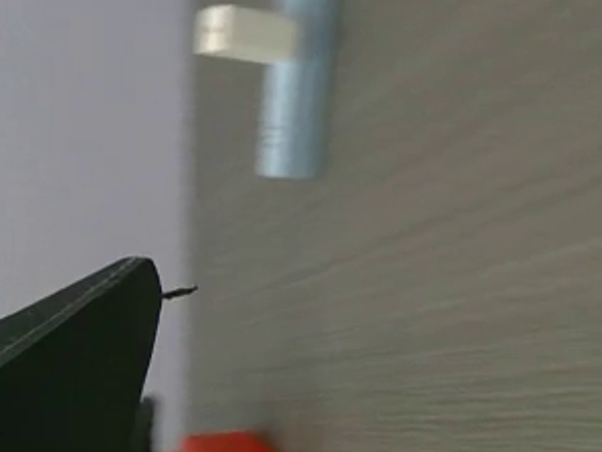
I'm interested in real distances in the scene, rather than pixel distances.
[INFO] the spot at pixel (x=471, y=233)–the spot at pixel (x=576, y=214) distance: 7.8 cm.
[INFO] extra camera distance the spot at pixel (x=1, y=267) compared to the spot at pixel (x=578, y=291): 55.8 cm.
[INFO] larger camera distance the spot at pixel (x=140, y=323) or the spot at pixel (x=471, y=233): The spot at pixel (x=471, y=233).
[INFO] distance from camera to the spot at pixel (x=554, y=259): 33.7 cm.
